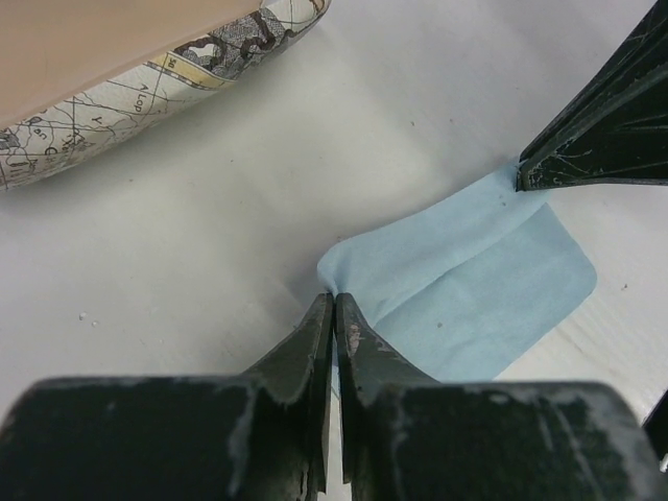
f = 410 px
nearer the camera, the point at (293, 48) or the point at (122, 310) = the point at (122, 310)
camera range to the point at (71, 292) = 154 mm
sensor-to-point at (555, 307) distance = 184 mm
